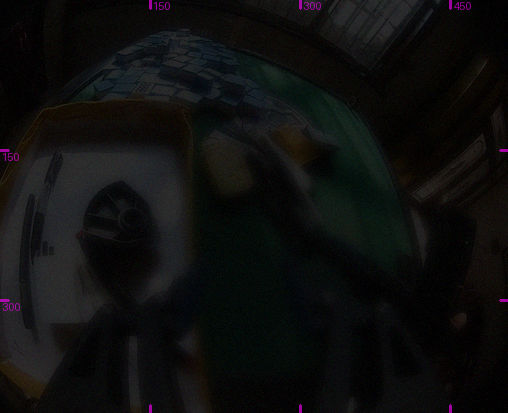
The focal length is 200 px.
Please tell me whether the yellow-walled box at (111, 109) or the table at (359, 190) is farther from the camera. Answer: table
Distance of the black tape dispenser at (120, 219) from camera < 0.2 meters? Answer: yes
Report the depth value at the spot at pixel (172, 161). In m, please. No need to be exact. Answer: 0.21
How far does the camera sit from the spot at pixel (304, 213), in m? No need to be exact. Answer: 0.26
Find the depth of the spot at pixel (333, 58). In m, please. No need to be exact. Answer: 0.96
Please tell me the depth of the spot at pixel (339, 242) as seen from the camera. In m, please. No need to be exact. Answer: 0.20
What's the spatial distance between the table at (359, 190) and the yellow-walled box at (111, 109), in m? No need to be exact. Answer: 0.44
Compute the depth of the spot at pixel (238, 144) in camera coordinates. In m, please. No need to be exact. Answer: 0.26
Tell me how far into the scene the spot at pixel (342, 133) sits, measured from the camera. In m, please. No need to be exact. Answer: 0.45
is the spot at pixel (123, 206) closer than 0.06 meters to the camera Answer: no
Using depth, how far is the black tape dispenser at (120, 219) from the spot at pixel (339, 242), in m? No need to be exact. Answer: 0.22
